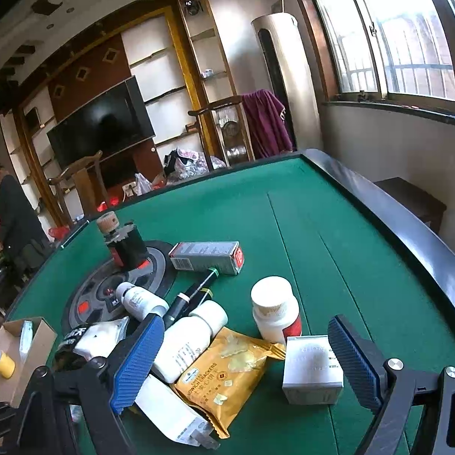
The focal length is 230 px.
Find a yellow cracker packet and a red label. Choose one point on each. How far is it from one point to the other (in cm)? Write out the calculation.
Yellow cracker packet: pixel (227, 371), depth ≈ 14.2 cm
Red label: pixel (293, 328), depth ≈ 15.9 cm
Offset in the image plane ≈ 5.5 cm
Depth offset = 15.9 − 14.2 = 1.7 cm
Distance = √(offset in the image plane² + depth offset²) = √(5.5² + 1.7²) = 5.8 cm
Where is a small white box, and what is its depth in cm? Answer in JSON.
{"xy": [313, 371], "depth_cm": 10.9}
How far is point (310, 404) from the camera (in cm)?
12.8
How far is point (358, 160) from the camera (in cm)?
138.0
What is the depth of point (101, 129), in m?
1.666
